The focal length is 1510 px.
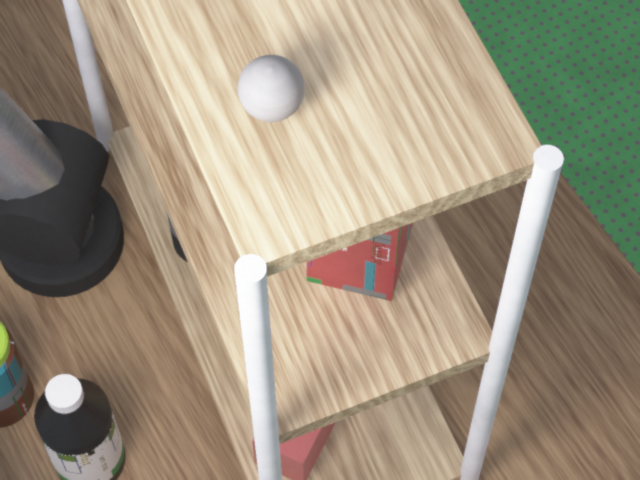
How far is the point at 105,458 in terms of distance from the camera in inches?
52.65

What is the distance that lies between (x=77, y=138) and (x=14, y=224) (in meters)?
0.100

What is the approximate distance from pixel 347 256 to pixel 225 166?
0.235 metres

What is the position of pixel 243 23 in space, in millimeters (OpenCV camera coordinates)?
(-48, -135, 943)

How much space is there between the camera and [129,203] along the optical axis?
1533 millimetres

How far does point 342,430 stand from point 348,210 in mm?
553

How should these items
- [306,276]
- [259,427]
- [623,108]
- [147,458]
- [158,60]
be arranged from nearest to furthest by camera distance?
1. [158,60]
2. [259,427]
3. [306,276]
4. [147,458]
5. [623,108]

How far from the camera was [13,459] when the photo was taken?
140.4 cm

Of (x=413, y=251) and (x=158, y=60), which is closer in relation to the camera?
(x=158, y=60)

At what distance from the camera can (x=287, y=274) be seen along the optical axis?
1.167 m

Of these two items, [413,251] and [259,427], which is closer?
[259,427]

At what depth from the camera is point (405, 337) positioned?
3.745ft

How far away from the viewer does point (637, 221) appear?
2304mm

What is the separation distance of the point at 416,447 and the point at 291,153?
558 millimetres

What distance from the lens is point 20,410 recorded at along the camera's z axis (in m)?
1.403

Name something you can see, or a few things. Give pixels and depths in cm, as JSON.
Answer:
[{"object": "bottle", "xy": [79, 430], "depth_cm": 128.1}]

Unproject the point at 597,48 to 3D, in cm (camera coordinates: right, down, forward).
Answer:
(45.0, -31.1, 245.6)

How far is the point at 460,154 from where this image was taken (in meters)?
0.897
